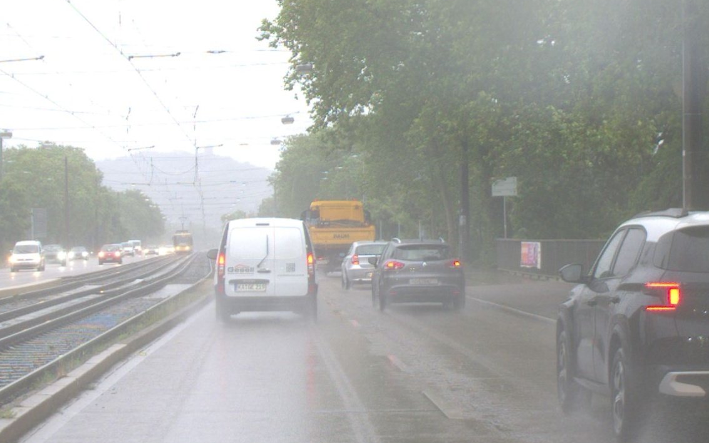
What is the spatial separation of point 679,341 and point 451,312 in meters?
28.3

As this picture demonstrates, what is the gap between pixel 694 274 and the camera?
13.8 meters

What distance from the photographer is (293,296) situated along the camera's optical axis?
3547 cm

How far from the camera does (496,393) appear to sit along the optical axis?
784 inches

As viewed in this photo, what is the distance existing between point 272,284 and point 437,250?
7.78m

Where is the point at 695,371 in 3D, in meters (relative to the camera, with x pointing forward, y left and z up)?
(13.73, -2.18, -0.96)

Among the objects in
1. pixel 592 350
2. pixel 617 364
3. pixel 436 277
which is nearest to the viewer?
pixel 617 364

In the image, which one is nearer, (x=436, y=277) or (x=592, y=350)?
(x=592, y=350)

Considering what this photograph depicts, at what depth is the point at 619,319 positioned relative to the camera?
1383cm

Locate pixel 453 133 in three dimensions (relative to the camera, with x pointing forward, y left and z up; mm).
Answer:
(80160, -3686, 3242)

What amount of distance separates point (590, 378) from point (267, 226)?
71.8 feet

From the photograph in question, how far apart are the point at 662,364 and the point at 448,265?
93.0 ft

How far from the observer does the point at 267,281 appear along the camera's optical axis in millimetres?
35415

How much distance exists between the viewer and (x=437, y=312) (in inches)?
1659

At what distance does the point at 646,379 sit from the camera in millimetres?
13826

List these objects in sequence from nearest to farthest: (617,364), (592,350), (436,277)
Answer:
(617,364) < (592,350) < (436,277)

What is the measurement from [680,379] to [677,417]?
256 mm

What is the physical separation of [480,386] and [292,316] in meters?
14.7

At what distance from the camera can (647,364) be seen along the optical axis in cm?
1402

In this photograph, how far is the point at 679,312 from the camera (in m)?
13.8

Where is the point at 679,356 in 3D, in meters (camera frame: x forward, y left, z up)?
(13.69, -2.06, -0.86)

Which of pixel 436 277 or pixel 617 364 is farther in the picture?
pixel 436 277
